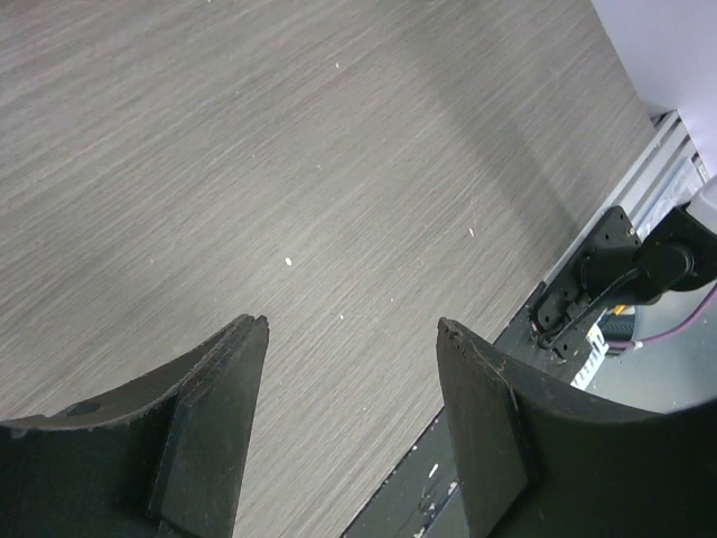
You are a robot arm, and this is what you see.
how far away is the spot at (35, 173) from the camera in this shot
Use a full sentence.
Seen from the camera, the spot at (35, 173) lies at a depth of 26.8 centimetres.
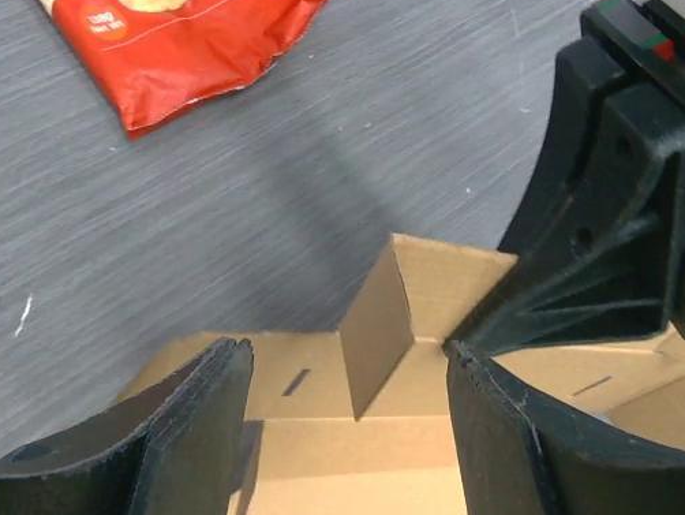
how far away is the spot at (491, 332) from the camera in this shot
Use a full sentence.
Seen from the camera, the spot at (491, 332) lies at a depth of 19.1 centimetres.
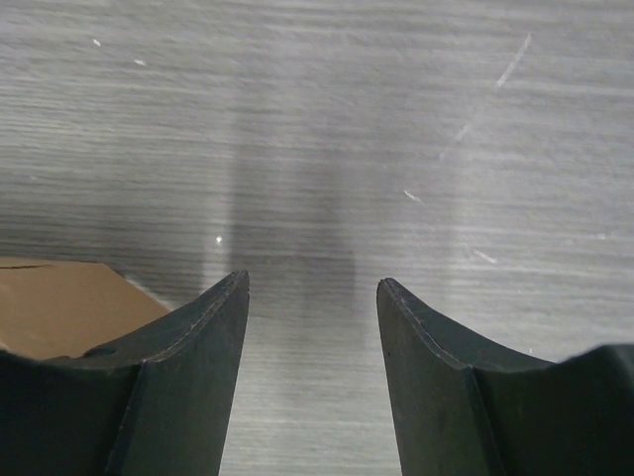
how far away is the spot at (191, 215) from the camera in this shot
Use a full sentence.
Seen from the camera, the spot at (191, 215) lies at a depth of 18.6 centimetres.
